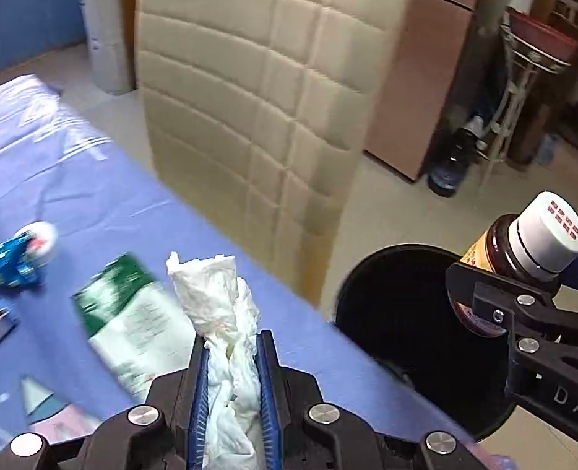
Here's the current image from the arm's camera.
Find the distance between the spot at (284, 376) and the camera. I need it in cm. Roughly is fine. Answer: approx. 10 centimeters
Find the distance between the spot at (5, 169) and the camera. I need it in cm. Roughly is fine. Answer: approx. 32 centimeters
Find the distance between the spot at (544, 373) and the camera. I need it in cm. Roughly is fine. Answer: approx. 8 centimeters
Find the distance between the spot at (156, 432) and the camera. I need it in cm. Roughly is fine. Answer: approx. 7 centimeters
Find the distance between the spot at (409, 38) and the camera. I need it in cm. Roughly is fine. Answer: approx. 124 centimeters
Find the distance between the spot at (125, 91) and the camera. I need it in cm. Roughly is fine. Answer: approx. 195 centimeters
